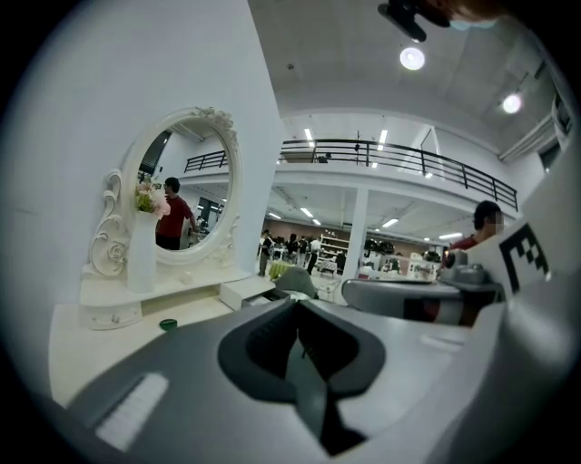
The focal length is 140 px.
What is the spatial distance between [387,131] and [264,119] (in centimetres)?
449.0

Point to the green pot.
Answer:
[168, 323]

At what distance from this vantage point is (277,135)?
1056 millimetres

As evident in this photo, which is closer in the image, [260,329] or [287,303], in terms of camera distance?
[260,329]

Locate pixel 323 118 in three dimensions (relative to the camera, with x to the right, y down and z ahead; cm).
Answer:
(93.6, -361.1, 356.7)

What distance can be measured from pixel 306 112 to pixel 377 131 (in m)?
2.27

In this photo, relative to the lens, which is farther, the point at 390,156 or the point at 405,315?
the point at 390,156

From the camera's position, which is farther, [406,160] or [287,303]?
[406,160]

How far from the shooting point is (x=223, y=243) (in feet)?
2.30

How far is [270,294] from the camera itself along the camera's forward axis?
2.258 feet

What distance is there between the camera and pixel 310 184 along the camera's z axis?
117.72 inches

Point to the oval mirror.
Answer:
[186,195]

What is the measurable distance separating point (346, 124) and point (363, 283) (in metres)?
5.08

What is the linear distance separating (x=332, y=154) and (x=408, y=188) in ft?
6.52

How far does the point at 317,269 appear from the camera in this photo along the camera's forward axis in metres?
5.48

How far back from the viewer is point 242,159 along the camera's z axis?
721 mm

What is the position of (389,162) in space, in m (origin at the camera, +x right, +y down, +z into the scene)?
(2.417, -1.743, 2.828)

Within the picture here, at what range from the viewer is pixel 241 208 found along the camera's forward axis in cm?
80.8

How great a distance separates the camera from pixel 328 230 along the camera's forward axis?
5.69 meters
